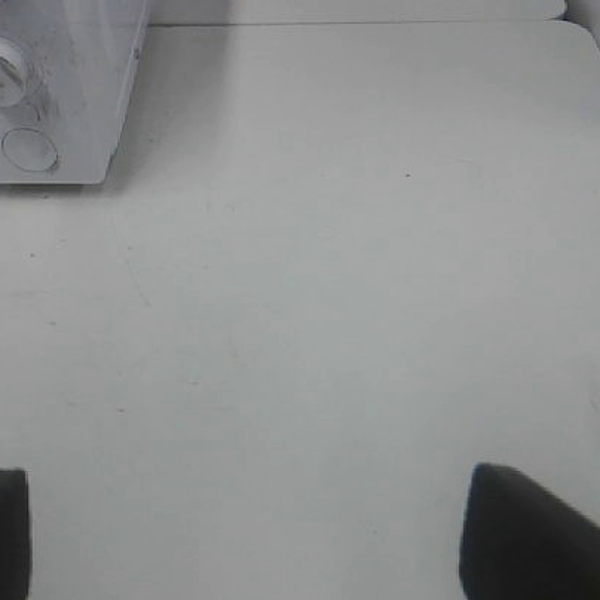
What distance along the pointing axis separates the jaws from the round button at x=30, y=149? 41.5cm
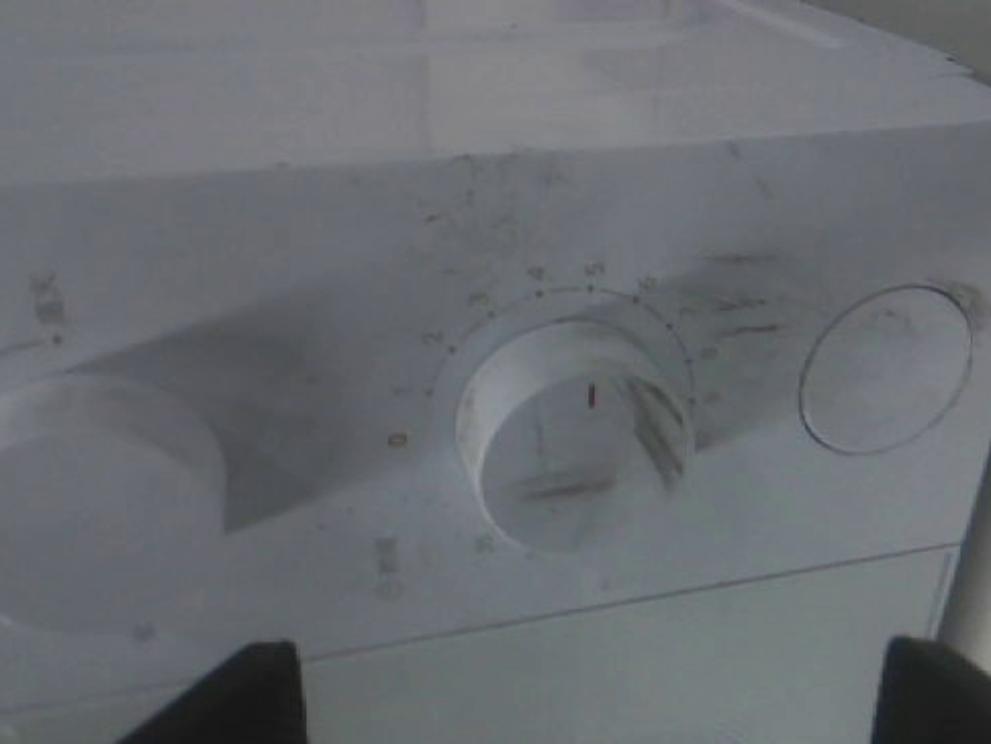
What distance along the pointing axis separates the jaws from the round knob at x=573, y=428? 4.9cm
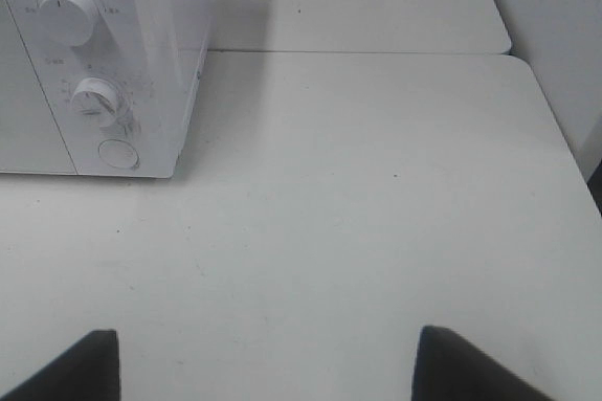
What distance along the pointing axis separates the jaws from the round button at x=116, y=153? 37.4cm
